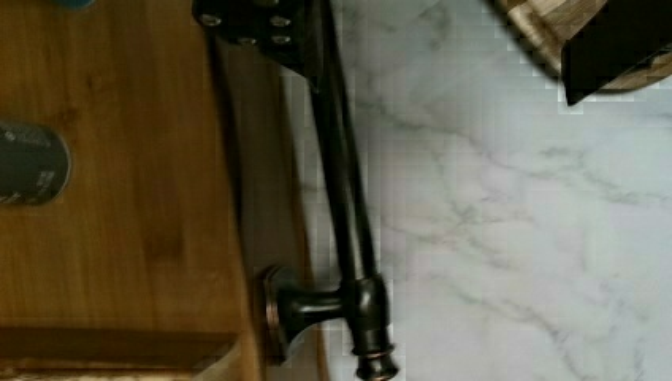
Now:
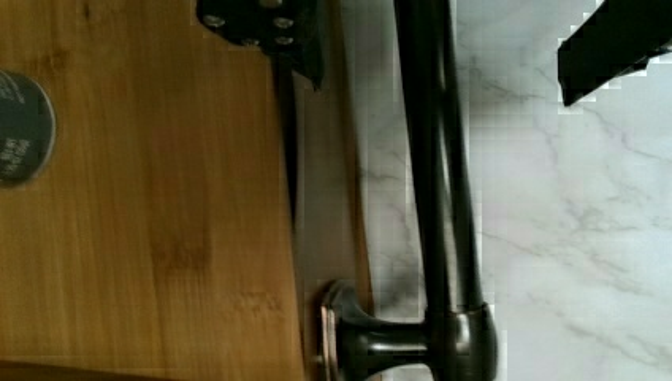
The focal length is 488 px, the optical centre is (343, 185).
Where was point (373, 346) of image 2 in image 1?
[304, 308]
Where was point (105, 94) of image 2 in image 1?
[107, 138]
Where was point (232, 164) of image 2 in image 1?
[196, 182]
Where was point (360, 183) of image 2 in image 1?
[299, 192]
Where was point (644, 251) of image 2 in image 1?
[508, 236]
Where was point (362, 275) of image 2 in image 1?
[302, 265]
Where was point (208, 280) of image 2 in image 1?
[182, 261]
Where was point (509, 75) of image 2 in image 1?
[407, 109]
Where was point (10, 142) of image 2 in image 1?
[42, 173]
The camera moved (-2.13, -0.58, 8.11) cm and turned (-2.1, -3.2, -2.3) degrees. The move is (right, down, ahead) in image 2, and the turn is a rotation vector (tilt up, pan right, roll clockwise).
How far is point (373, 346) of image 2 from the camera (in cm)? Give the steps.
Same point in image 1: (304, 308)
Lens distortion: small
With the camera's turn undone = (304, 308) rotated by (2.1, 3.2, 2.3) degrees = (327, 288)
Shift in y = 288 - 346 = -58 px
Pixels from centre = 288 - 185 = 103 px
Depth = (focal length * move down - pixels from centre * move ahead) / shift = (488 * (-0.58) - 103 * 8.11) / (-58) = (-283.04 - 835.33) / (-58) = -1118.37 / (-58) = 19.3 cm
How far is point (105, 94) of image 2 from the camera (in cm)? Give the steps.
Same point in image 1: (107, 138)
Lens distortion: small
With the camera's turn undone = (107, 138) rotated by (2.1, 3.2, 2.3) degrees = (141, 113)
Shift in x = 141 - 105 = 36 px
Pixels from centre = 141 - 343 = -202 px
Depth = (focal length * move right - pixels from centre * move ahead) / shift = (488 * (-2.13) - (-202) * 8.11) / 36 = (-1039.44 - (-1638.22)) / 36 = 598.78 / 36 = 16.6 cm
